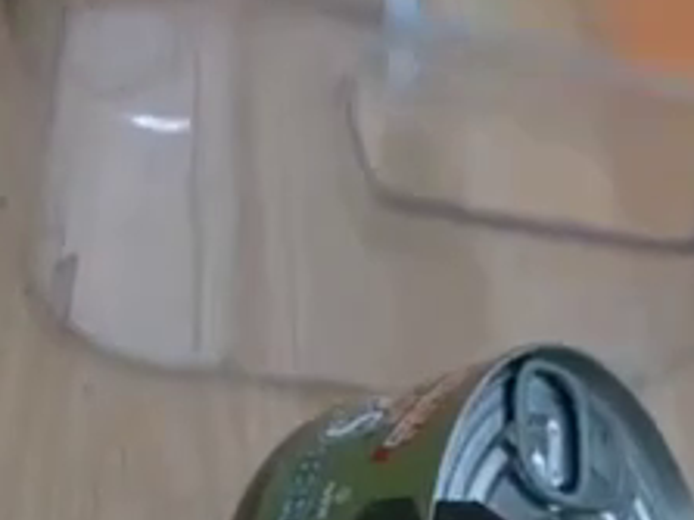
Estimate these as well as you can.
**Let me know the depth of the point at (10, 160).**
~22.2 centimeters

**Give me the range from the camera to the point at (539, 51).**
~30.5 centimeters

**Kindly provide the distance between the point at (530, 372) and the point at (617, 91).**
~20.1 centimeters

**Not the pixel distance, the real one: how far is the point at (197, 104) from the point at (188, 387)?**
~7.7 centimeters

